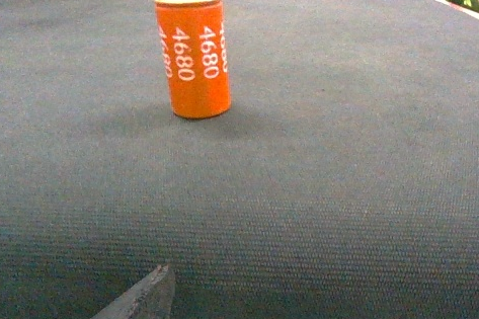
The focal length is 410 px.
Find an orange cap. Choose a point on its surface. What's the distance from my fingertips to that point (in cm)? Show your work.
Where the fingertips would meet: pixel (327, 279), depth ≈ 10.1 cm
Orange cap: pixel (192, 55), depth ≈ 28.4 cm
Ahead = object depth - fingertip depth = 28.4 - 10.1 = 18.3 cm
Right of the fingertips ≈ -7.8 cm
Down from the fingertips ≈ -11.6 cm
Distance = √(ahead² + right² + down²) = √(18.3² + (-7.8)² + (-11.6)²) = 23.0 cm
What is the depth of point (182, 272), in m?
0.202
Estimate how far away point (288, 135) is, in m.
0.286
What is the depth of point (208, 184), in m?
0.231
